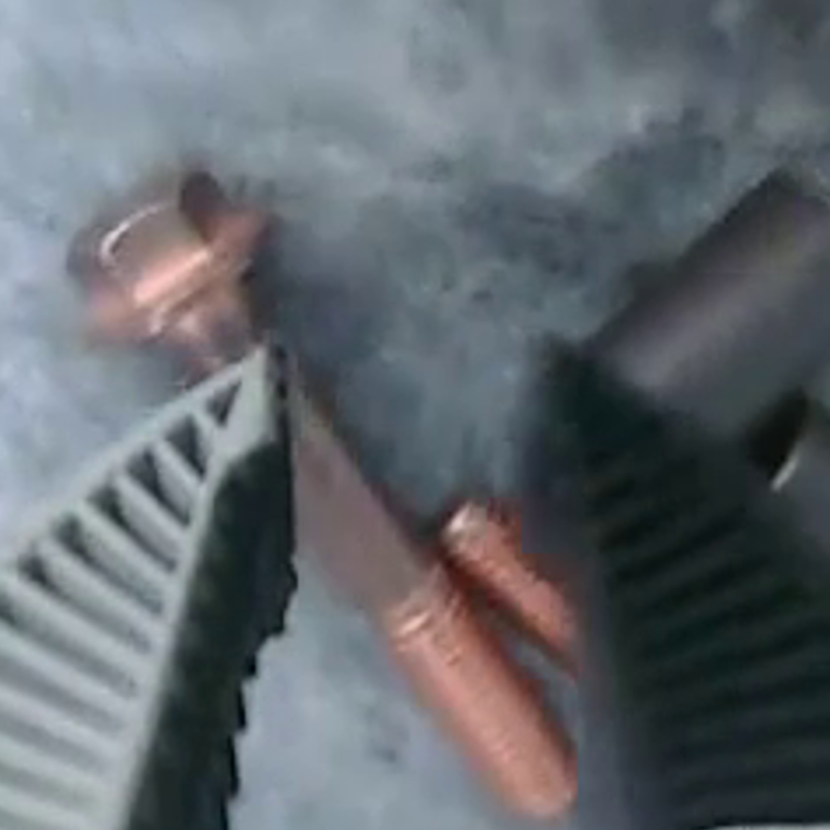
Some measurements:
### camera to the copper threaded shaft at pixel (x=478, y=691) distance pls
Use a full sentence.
The copper threaded shaft at pixel (x=478, y=691) lies at roughly 0.145 meters from the camera.

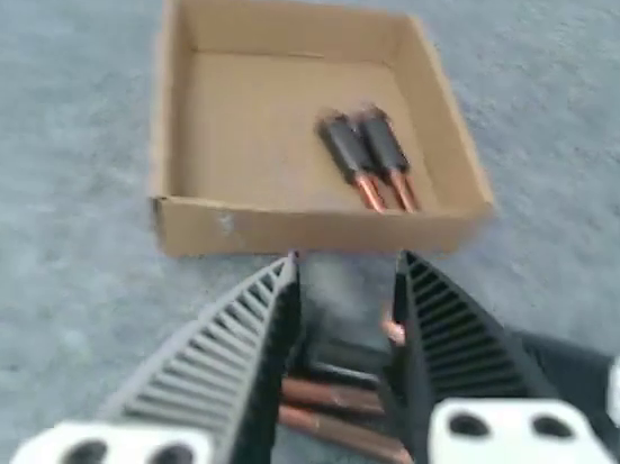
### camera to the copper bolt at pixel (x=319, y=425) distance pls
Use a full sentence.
The copper bolt at pixel (x=319, y=425) lies at roughly 0.184 meters from the camera.

